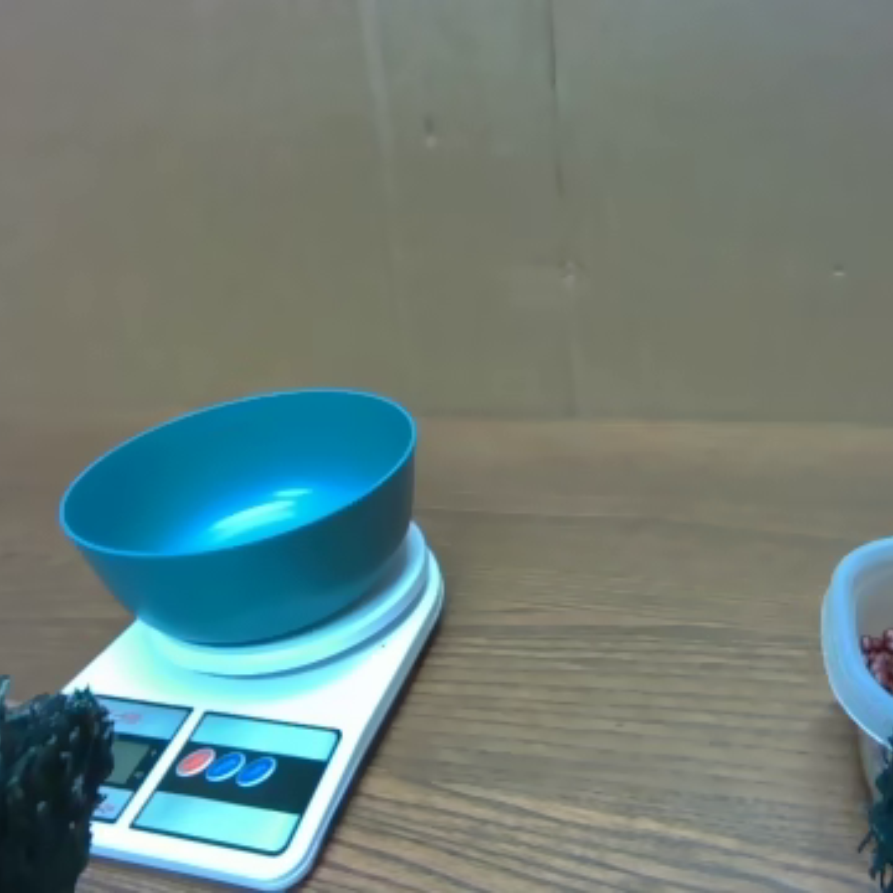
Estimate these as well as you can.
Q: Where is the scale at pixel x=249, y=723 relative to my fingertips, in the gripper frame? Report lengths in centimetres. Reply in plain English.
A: The gripper should go 10.9 cm to the left, 17.7 cm down and 18.7 cm forward.
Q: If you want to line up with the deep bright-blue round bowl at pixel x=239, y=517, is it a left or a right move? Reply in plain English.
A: Left.
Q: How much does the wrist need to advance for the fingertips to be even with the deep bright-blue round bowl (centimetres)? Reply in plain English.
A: 32.3 cm forward.
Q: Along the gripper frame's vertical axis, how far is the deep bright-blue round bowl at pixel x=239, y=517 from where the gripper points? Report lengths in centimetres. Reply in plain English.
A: Move the gripper 15.5 cm down.
